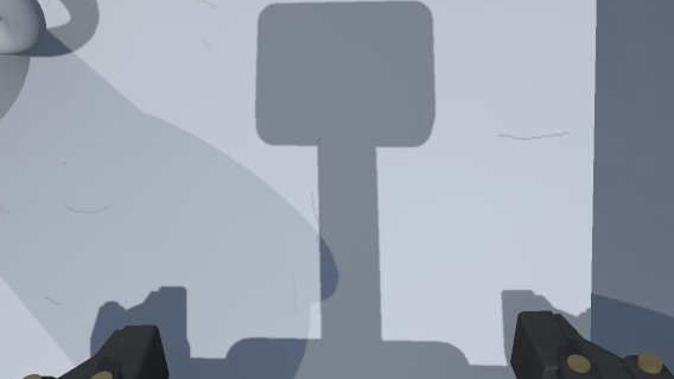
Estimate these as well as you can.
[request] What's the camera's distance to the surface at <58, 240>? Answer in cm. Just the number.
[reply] 17.2
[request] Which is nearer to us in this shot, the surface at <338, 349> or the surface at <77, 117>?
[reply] surface at <338, 349>
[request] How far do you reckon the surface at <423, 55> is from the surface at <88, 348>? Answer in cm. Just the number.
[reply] 13.4
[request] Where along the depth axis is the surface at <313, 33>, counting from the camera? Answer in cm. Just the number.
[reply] 17.4
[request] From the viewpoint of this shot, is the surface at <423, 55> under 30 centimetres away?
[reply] Yep.
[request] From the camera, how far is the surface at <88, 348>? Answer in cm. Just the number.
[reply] 16.3
